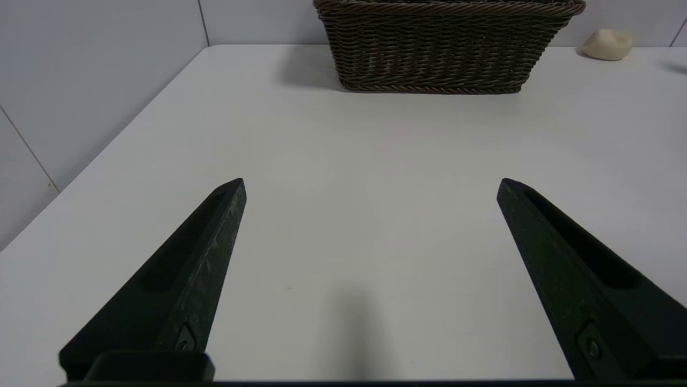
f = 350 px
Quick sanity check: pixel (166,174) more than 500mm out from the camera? No
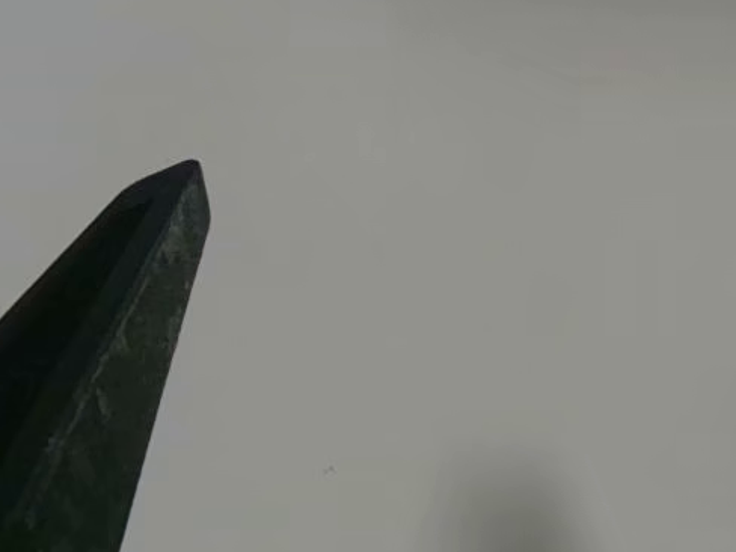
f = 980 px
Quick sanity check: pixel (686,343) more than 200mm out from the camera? Yes
